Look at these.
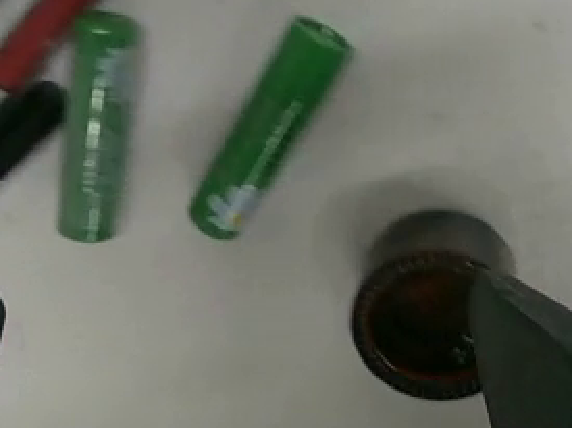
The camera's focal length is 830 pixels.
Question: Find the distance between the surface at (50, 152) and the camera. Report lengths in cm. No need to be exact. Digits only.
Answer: 26

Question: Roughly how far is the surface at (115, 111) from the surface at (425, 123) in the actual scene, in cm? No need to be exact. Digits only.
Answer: 9

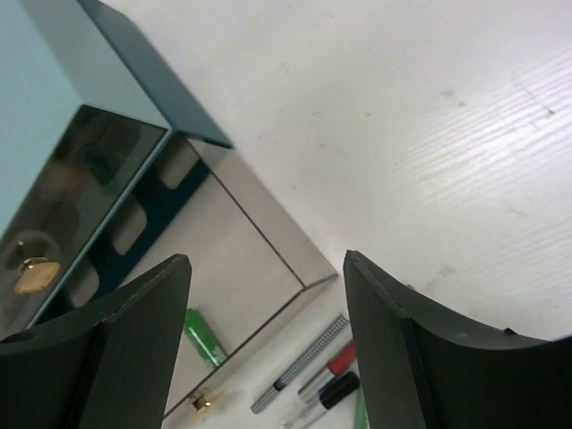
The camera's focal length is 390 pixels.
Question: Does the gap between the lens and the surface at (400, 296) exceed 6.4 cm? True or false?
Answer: true

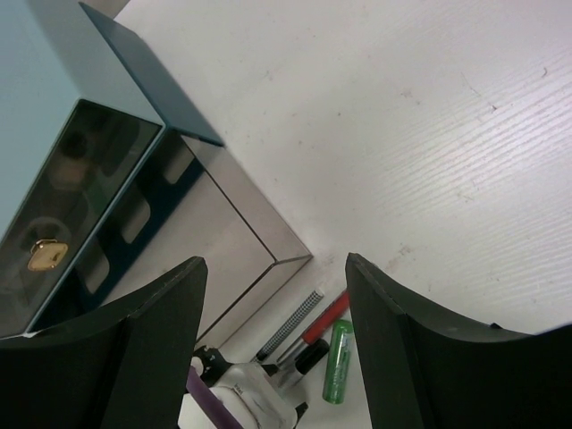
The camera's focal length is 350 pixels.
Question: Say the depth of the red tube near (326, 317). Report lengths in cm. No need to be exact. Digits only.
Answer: 31

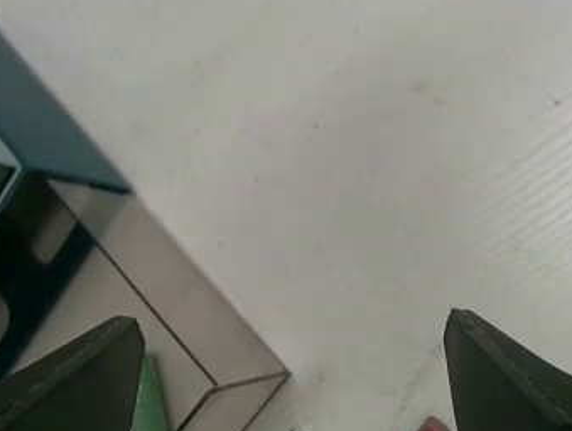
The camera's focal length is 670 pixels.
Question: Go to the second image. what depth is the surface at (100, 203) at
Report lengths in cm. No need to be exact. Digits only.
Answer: 32

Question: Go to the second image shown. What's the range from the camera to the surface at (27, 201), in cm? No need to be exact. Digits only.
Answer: 27

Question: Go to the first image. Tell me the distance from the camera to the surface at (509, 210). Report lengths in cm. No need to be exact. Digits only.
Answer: 24

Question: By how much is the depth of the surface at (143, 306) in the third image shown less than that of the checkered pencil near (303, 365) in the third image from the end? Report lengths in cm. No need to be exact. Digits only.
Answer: 24

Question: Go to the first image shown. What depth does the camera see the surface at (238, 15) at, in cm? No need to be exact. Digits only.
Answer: 23

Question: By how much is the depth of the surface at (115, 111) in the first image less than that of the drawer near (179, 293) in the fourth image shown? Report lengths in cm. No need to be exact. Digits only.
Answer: 16

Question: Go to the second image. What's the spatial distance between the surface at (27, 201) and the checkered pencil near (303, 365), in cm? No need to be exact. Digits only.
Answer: 25

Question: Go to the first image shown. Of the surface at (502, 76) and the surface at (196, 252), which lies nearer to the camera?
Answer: surface at (502, 76)

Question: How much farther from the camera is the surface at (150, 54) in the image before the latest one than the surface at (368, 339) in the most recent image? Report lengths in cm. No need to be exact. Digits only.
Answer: 11

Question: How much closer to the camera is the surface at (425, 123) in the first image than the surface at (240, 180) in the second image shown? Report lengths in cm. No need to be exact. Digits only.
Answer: 14

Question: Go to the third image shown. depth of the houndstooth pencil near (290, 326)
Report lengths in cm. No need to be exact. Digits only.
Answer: 33

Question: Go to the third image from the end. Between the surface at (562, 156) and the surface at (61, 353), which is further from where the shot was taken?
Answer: surface at (562, 156)

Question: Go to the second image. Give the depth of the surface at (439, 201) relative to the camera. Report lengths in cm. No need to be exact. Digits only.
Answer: 29

